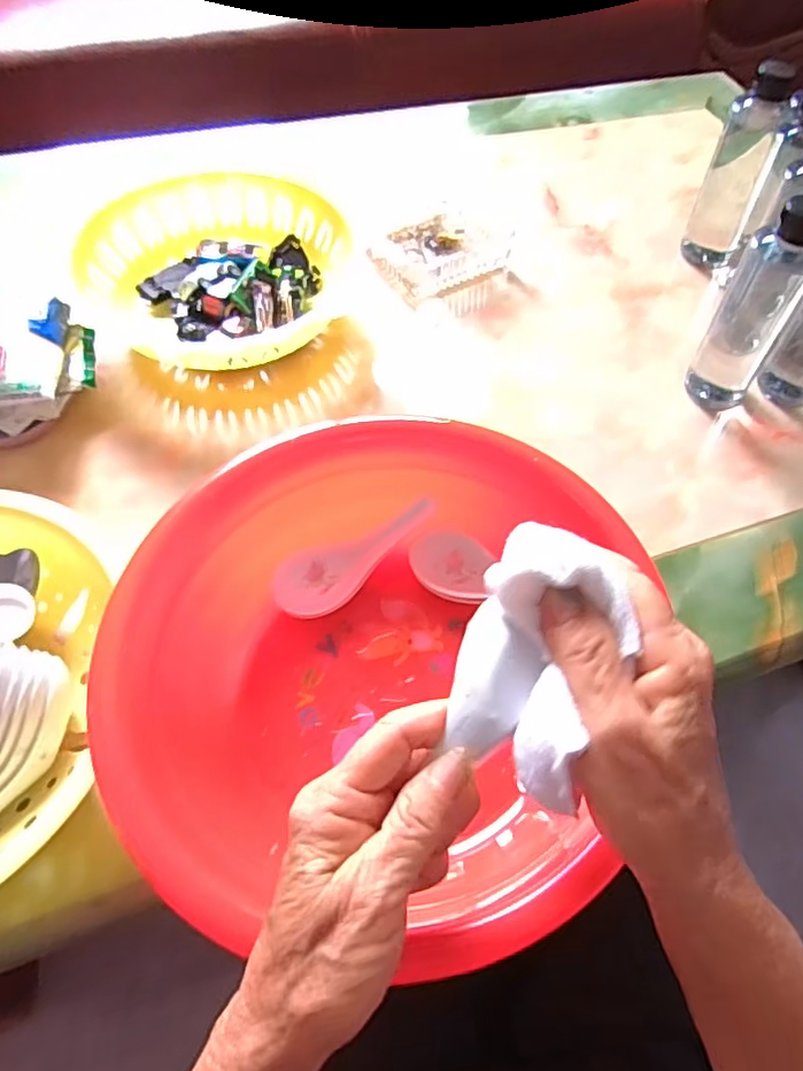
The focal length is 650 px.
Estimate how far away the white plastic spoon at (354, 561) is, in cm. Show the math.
Edges: (272, 581), (427, 512)
True size across the line of sight ~ 11.5 cm
Apparent size = sqrt((427 - 272)**2 + (581 - 512)**2) = 170 px
Depth = focal length * true size / apparent size = 650 * 11.5 / 170 = 44.0 cm
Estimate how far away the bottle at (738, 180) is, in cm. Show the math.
Edges: (779, 59), (697, 269)
True size across the line of sight ~ 21.3 cm
Apparent size = sqrt((779 - 697)**2 + (269 - 59)**2) = 225 px
Depth = focal length * true size / apparent size = 650 * 21.3 / 225 = 61.5 cm
